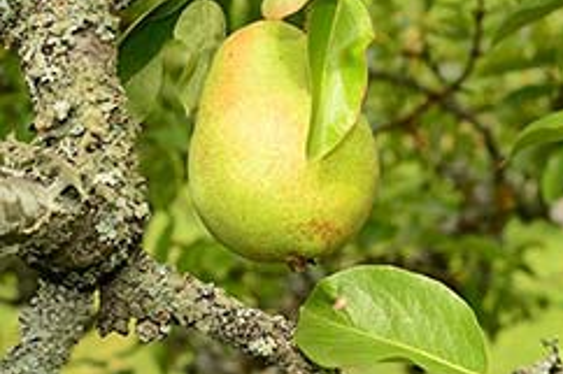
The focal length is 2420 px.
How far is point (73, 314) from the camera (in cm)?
78.1
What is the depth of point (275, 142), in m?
0.80
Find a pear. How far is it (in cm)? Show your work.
Pixel: (273, 154)
Edges: (236, 31), (305, 259)
Size in the image = √((305 − 236)² + (259 − 31)²) = 238 px
True size ≈ 7.9 cm
Depth = focal length × true size / size in the image = 2420 × 7.9 / 238 = 80.3 cm
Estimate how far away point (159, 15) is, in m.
0.87
